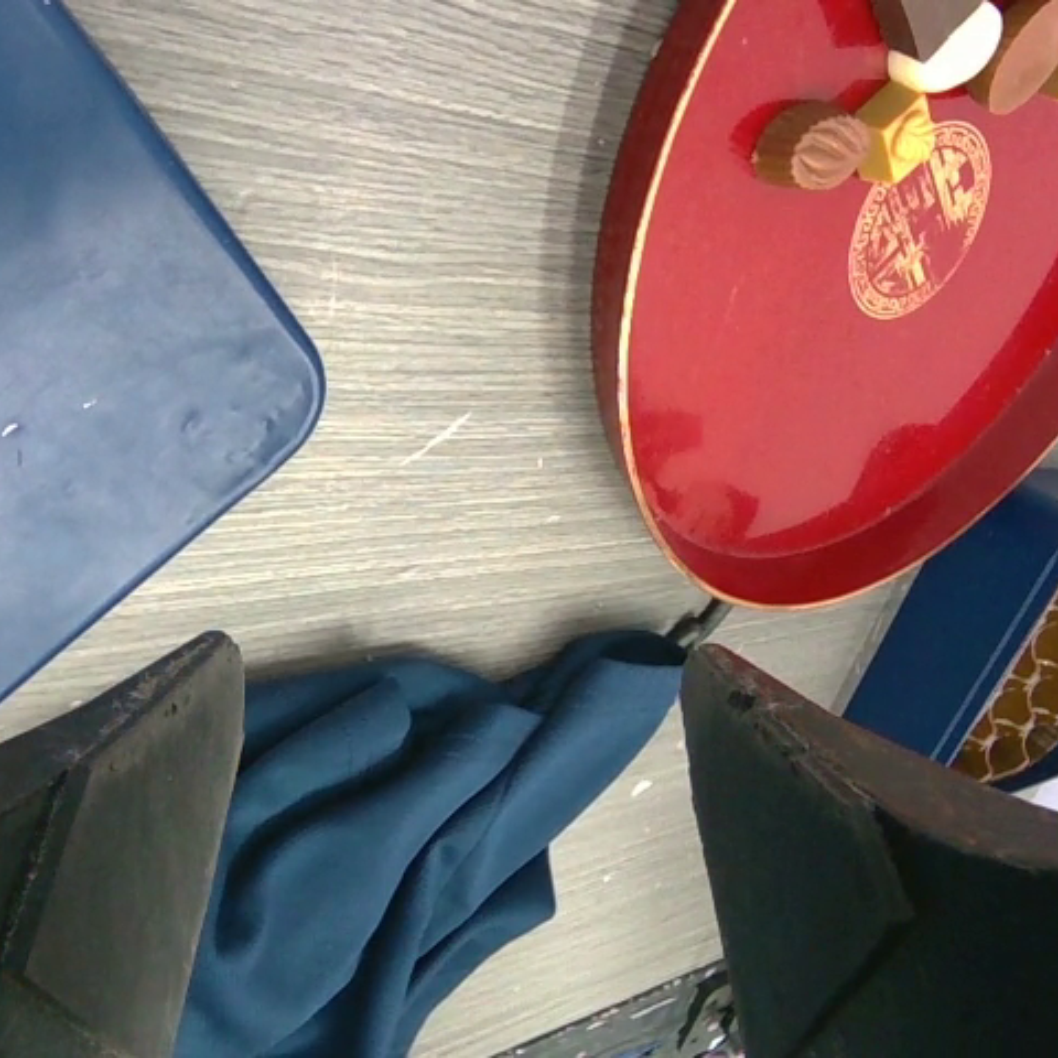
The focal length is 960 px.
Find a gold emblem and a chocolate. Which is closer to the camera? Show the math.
Gold emblem: pixel (918, 221), depth ≈ 33.8 cm
Chocolate: pixel (814, 142), depth ≈ 27.5 cm
Compare the depths: 27.5 < 33.8
Closer to the camera: chocolate
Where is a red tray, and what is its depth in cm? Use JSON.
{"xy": [847, 380], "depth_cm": 36.7}
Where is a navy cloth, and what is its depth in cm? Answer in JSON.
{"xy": [424, 770], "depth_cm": 30.9}
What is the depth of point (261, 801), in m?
0.277
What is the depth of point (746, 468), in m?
0.364
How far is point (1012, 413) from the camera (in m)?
0.429
